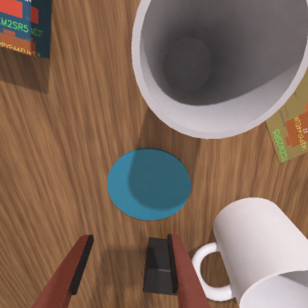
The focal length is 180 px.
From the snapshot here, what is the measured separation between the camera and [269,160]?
187mm

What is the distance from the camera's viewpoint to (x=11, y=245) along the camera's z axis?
24.9 centimetres

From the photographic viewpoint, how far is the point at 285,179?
0.195 m

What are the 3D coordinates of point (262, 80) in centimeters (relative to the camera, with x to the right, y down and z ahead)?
(5.2, -3.6, 8.6)

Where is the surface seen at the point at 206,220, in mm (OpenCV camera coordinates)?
(65, 82, 221)

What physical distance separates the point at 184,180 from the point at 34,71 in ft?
0.575

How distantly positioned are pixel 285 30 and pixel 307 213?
0.226m

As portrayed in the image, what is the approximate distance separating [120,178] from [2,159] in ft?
0.421

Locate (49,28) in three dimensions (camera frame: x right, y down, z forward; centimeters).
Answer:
(-8.3, -10.0, 14.5)

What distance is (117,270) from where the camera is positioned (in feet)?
0.864

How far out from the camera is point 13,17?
0.124 m

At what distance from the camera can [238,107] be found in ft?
0.300

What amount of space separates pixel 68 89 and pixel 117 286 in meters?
0.287

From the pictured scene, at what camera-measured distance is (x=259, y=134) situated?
17.6 centimetres

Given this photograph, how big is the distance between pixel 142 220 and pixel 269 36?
0.208 meters

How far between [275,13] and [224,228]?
18.8 centimetres

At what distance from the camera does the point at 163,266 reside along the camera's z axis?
20.0 centimetres

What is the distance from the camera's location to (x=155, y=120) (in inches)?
6.87
